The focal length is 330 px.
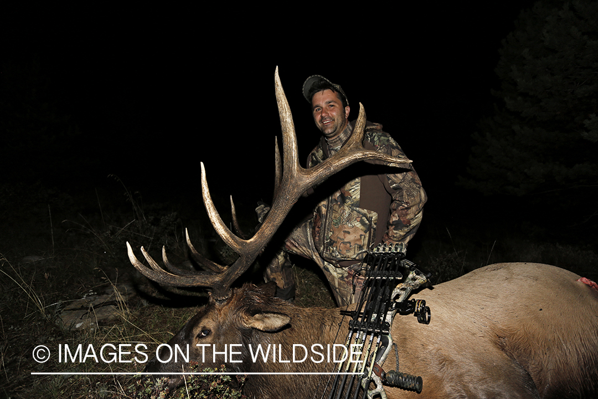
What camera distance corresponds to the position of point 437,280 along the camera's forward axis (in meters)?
4.65

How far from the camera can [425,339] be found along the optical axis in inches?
86.9

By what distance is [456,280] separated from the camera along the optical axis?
284 cm

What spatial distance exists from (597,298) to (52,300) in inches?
204

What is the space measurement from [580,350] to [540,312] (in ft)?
1.28

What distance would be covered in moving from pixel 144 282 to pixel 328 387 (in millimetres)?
2822

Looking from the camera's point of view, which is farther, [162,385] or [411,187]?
[411,187]

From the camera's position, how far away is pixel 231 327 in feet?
7.92

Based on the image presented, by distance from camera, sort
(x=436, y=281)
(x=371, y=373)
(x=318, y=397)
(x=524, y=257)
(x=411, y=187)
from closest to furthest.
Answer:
(x=371, y=373) < (x=318, y=397) < (x=411, y=187) < (x=436, y=281) < (x=524, y=257)

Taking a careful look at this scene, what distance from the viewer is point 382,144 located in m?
3.11

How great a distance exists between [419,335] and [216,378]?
139cm

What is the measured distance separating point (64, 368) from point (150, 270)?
4.73 feet

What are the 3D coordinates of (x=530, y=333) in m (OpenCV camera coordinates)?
(1.61, 0.93, 2.30)

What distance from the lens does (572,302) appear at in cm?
248

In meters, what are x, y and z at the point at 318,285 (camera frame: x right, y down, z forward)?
(0.26, 1.14, 4.43)

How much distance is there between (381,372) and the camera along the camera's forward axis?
1903 mm

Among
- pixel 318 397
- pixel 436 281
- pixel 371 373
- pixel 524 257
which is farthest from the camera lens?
pixel 524 257

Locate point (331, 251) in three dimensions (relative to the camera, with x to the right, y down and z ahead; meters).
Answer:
(0.33, 0.51, 3.31)

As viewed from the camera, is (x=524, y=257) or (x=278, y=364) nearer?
(x=278, y=364)

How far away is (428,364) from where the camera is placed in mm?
2097

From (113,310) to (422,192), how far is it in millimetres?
3421

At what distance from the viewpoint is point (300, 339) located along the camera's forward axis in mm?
2458

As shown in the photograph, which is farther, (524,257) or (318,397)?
(524,257)
